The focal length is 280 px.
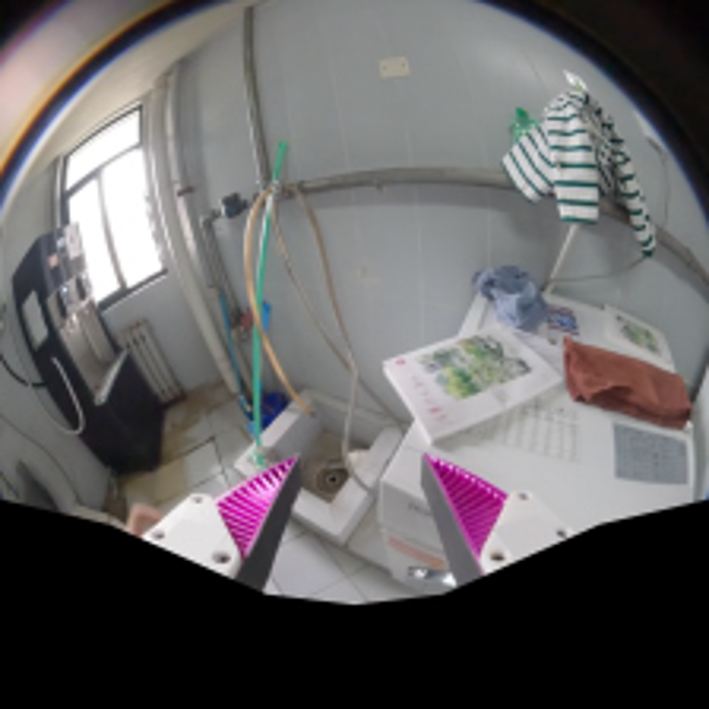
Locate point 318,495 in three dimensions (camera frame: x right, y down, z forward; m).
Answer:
(-0.178, 0.681, 1.203)

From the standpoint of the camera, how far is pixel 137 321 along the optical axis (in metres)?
1.52

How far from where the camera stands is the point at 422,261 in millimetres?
757

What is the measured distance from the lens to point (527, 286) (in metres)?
0.52

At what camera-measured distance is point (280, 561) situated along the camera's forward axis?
89.6 centimetres

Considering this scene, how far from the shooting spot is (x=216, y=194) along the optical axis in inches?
42.66

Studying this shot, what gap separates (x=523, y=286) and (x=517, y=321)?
0.13 metres

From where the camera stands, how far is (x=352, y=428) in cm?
139.4

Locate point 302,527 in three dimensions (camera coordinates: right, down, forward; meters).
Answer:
(-0.235, 0.772, 1.043)

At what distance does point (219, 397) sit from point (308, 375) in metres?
0.92

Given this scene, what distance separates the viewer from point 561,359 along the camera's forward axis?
14.92 inches

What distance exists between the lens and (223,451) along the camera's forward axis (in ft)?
4.79

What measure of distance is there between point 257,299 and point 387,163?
23.15 inches

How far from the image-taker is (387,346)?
3.336 feet

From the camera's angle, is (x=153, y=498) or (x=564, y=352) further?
(x=153, y=498)

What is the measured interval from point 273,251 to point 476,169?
83.5 centimetres

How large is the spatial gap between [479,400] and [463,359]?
0.278 ft

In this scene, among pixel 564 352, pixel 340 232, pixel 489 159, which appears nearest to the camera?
pixel 564 352

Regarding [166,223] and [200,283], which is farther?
[200,283]

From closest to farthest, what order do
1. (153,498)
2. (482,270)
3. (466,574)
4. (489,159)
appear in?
(466,574), (489,159), (482,270), (153,498)

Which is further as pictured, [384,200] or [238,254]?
[238,254]

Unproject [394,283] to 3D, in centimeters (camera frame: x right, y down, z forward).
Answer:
(12.3, -22.3, 85.3)

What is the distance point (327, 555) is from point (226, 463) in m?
0.81
